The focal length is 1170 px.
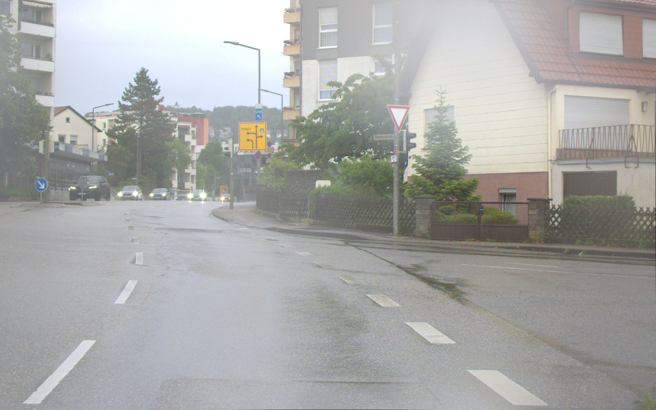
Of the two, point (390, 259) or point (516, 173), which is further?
point (516, 173)

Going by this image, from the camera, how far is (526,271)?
19.6 meters

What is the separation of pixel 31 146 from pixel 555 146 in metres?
50.5

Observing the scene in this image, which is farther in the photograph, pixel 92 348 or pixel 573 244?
pixel 573 244

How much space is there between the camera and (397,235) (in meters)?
31.2

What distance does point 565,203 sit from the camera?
3257cm

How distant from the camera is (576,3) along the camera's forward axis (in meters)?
33.8

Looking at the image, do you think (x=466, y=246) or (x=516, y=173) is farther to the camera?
(x=516, y=173)

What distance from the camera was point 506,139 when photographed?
34.7m

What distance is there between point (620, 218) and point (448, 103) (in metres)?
11.0

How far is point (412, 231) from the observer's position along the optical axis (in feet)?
104

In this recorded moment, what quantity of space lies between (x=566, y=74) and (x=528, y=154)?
8.43ft

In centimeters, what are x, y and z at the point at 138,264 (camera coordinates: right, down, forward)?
(-308, 104, 1921)

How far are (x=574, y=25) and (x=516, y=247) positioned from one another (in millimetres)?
9230

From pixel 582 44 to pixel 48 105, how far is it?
48.9 metres

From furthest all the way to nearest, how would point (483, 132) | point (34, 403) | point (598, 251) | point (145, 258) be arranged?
point (483, 132) > point (598, 251) > point (145, 258) > point (34, 403)

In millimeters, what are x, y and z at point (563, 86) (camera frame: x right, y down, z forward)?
(6624, -3164, 32619)

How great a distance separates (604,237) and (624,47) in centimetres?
820

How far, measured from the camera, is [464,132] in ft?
106

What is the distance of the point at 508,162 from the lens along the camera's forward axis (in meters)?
34.6

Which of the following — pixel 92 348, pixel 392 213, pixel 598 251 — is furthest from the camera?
pixel 392 213

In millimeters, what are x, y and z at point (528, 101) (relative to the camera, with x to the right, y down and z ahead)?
(5839, -2837, 33764)

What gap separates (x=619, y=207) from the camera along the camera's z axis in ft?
95.6
